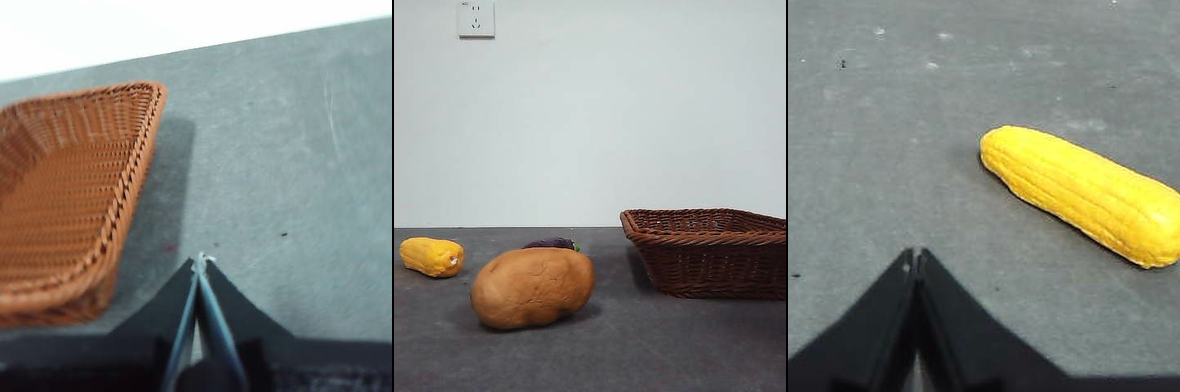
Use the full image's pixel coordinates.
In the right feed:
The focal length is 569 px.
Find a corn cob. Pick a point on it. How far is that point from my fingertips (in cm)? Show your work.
Where the fingertips would meet: pixel (914, 267), depth ≈ 13.3 cm
Corn cob: pixel (1089, 194), depth ≈ 30.9 cm
Ahead = object depth - fingertip depth = 30.9 - 13.3 = 17.6 cm
Right of the fingertips ≈ 9.4 cm
Down from the fingertips ≈ -0.4 cm
Distance = √(ahead² + right² + down²) = √(17.6² + 9.4² + (-0.4)²) = 20.0 cm
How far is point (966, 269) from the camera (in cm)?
29.2
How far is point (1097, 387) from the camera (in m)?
0.056
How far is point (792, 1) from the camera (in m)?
0.577
